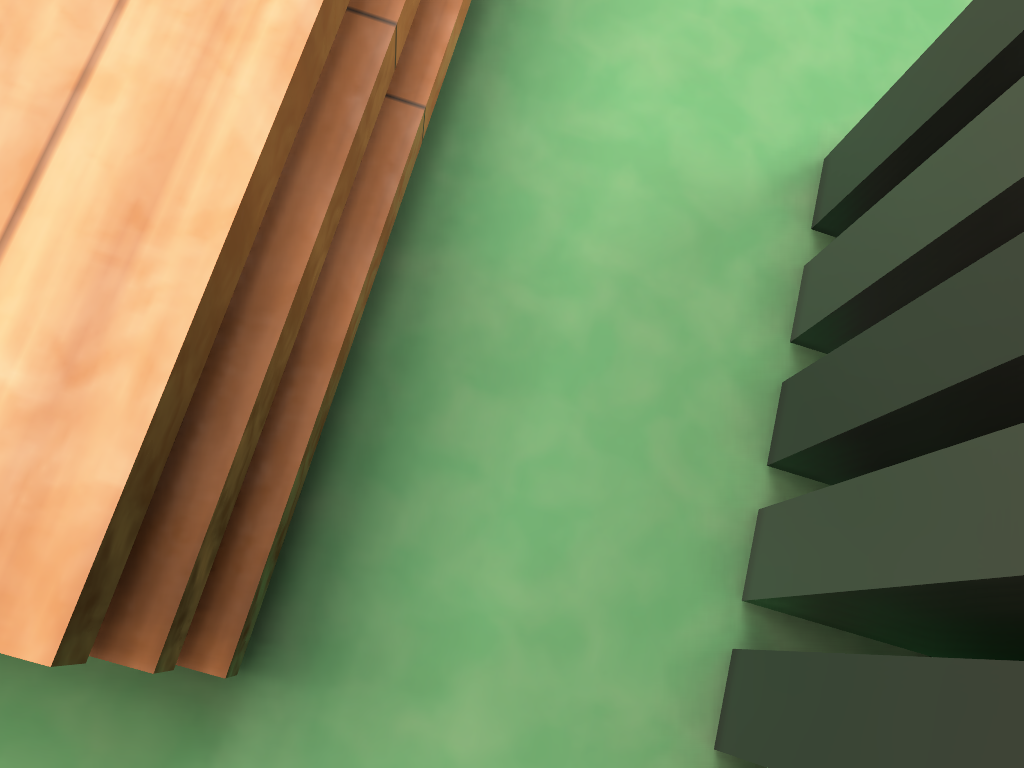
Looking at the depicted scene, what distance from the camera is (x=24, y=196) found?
36.1 cm

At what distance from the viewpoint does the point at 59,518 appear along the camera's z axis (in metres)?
0.330

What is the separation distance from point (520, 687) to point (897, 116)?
1.366 ft

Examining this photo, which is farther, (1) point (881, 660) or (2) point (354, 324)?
(2) point (354, 324)

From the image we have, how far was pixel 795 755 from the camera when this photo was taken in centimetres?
43.7

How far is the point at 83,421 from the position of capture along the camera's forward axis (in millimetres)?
341

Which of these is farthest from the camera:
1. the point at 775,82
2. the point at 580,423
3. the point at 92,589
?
the point at 775,82

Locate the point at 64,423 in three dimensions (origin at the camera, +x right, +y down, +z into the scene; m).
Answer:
(-0.170, 0.015, 0.339)

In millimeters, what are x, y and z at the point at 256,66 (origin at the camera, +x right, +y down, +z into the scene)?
(-112, -139, 391)

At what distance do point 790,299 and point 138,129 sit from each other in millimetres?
434

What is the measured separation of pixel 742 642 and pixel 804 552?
3.65 inches

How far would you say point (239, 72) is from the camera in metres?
0.389

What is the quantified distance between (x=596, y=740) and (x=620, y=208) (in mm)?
349

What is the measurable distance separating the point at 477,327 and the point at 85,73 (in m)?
0.277

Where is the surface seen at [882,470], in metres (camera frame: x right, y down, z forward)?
(0.181, 0.042, 0.437)

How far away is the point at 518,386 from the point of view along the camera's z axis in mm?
579

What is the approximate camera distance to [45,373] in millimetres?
343

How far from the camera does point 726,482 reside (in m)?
0.582

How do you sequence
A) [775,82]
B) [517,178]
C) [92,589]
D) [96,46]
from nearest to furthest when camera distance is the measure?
[92,589], [96,46], [517,178], [775,82]

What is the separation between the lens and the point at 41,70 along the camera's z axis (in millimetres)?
376

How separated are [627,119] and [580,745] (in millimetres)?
424

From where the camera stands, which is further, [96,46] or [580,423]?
[580,423]

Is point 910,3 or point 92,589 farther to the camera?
point 910,3
